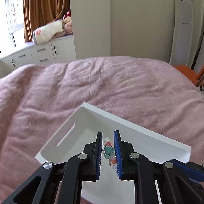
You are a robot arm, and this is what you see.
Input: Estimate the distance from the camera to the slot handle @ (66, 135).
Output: 268 mm
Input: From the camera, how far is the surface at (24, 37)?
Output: 1579 mm
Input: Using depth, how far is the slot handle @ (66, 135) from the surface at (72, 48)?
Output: 1374 mm
